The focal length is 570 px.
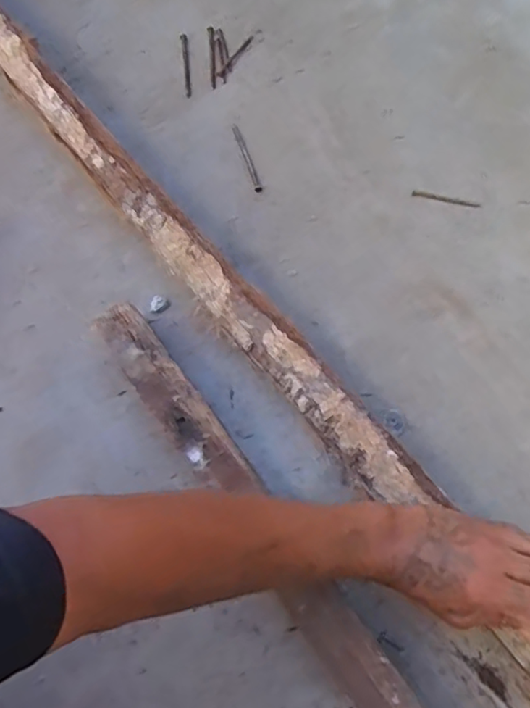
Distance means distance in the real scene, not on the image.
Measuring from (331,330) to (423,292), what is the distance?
0.102m

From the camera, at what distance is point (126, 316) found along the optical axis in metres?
0.539

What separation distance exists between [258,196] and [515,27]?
0.415 metres

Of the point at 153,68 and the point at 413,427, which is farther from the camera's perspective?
the point at 153,68

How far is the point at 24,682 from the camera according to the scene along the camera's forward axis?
0.503 metres

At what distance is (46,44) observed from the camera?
706mm

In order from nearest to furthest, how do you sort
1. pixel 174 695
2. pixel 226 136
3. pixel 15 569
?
pixel 15 569 → pixel 174 695 → pixel 226 136

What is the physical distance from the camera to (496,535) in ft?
1.336

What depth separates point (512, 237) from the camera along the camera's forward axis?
56.7 centimetres

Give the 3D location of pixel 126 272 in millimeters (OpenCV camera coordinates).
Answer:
(-143, -89, 602)

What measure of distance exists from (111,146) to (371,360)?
34.0 cm

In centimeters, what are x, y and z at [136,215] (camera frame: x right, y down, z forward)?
(-12.9, -14.3, 57.6)

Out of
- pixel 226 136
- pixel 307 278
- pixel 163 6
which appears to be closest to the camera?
pixel 307 278

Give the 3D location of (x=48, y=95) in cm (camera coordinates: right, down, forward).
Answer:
(-23.8, -28.8, 61.6)

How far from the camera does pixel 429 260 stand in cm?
57.1

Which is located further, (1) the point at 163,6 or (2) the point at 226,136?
(1) the point at 163,6

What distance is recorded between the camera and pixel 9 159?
0.662 meters

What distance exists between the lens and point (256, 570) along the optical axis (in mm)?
365

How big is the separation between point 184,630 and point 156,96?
569mm

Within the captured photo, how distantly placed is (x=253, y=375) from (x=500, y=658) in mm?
302

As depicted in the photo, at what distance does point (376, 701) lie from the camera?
0.428m

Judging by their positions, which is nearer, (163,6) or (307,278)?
(307,278)

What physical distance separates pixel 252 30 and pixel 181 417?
0.514 meters
